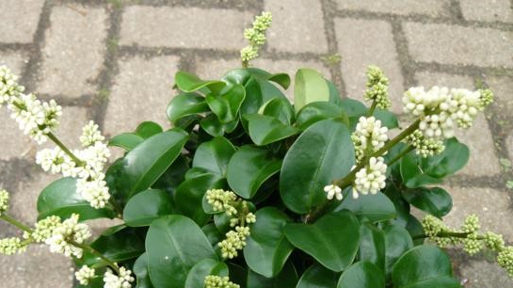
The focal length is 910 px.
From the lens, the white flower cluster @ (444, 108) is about 19.9 inches away.
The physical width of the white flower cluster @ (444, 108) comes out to 1.1 inches.
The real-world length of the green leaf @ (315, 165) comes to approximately 2.6 inches.
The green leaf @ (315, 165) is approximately 1.5 inches in width.
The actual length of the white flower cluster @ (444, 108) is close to 1.9 inches.
